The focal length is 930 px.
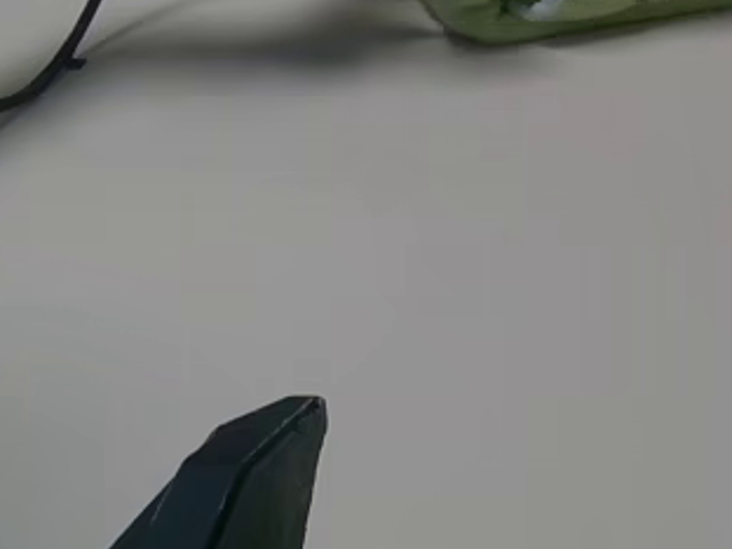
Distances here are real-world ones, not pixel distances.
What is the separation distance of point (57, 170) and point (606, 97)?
21.5 centimetres

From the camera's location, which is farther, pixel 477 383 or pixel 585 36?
pixel 585 36

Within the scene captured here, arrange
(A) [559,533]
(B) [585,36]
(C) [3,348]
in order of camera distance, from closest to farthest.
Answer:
(A) [559,533] < (C) [3,348] < (B) [585,36]

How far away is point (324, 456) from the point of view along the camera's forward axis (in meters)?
0.218

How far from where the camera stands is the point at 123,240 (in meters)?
0.310

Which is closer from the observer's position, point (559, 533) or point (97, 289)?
point (559, 533)

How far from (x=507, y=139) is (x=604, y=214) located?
0.067 metres

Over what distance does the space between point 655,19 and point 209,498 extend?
1.384ft

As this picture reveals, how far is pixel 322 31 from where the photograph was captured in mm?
465

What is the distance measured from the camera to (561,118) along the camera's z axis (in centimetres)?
36.2

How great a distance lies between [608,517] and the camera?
0.622ft

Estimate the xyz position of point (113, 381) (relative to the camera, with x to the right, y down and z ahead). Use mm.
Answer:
(-66, 29, 249)

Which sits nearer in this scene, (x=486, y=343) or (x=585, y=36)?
(x=486, y=343)

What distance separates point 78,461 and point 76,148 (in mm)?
178

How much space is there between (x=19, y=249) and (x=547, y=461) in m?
0.191

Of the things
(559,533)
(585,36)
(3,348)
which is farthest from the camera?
(585,36)

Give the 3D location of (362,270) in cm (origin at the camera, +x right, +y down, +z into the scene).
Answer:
(0.0, -0.1, 28.4)

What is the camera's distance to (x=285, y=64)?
1.418 feet

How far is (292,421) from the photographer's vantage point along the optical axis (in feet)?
0.375

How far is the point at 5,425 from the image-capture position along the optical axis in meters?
0.238

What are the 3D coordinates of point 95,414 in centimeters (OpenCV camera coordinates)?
(-6.8, 3.6, 23.9)

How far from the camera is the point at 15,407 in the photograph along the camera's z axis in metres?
0.244
